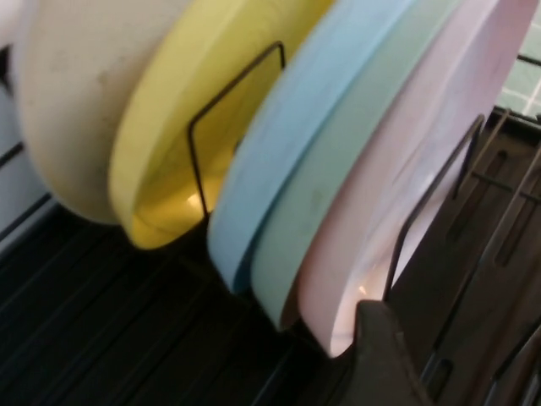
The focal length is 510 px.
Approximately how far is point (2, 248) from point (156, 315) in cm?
12.2

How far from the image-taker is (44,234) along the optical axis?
356 millimetres

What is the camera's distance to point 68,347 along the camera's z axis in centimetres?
30.9

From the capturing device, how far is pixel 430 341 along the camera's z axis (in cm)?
28.6

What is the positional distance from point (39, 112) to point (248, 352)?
0.165 meters

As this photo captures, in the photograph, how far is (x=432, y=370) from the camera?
0.277 m

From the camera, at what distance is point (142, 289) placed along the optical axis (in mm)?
328

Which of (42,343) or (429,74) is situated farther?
(42,343)

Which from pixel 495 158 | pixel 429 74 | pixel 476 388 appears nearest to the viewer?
pixel 429 74

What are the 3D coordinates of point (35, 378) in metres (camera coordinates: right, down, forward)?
(-0.136, 0.098, 0.296)

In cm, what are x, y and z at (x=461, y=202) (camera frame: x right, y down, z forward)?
(12.8, -0.4, 35.1)

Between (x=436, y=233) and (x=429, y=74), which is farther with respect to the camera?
(x=436, y=233)

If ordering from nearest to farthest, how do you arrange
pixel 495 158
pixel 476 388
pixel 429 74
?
pixel 429 74 < pixel 476 388 < pixel 495 158

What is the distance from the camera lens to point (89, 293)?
330 mm

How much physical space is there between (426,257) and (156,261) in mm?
173

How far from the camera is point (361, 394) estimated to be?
0.076 meters

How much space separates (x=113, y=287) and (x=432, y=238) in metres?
0.207

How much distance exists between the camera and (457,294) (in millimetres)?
304

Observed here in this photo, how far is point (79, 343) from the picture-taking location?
30.9 cm

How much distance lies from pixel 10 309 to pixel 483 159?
33.5cm

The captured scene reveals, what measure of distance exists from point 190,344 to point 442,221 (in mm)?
179

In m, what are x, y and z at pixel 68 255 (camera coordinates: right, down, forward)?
(-0.137, 0.032, 0.347)
